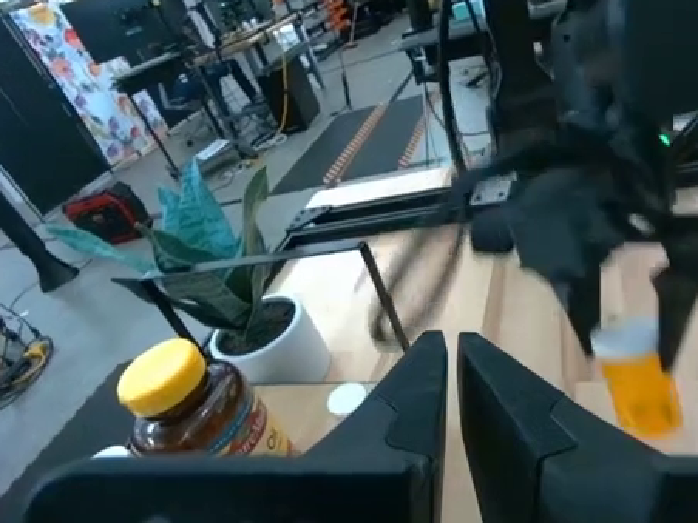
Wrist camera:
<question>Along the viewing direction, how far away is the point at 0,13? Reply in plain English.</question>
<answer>Its depth is about 4.24 meters.</answer>
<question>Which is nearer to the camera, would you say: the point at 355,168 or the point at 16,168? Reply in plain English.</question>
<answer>Pretty sure it's the point at 355,168.</answer>
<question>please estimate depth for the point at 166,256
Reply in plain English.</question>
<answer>Maybe 0.42 meters.</answer>
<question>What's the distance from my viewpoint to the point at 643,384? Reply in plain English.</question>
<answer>Somewhere near 0.28 meters.</answer>
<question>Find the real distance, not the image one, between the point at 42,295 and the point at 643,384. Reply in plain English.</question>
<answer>approx 4.06 meters</answer>
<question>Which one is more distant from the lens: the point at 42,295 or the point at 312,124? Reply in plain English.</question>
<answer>It would be the point at 312,124.</answer>
